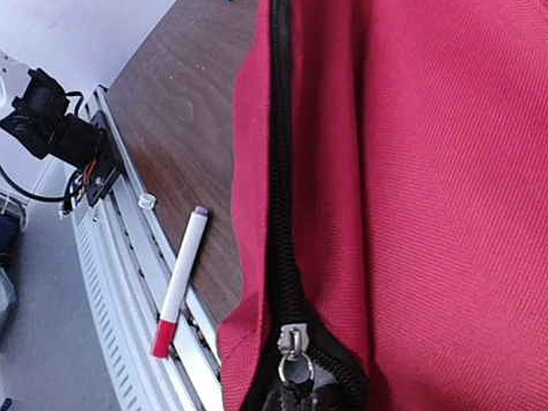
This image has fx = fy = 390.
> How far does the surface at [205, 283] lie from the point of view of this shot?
Roughly 28.5cm.
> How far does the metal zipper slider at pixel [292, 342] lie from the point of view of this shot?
Roughly 11.0cm.
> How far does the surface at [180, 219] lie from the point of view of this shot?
Roughly 33.3cm.
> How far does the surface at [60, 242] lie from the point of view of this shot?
Roughly 49.0cm.
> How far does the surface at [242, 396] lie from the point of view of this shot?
Roughly 10.7cm.
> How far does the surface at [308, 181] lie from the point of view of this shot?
Roughly 14.7cm.
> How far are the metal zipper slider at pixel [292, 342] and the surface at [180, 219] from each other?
Roughly 24.1cm.
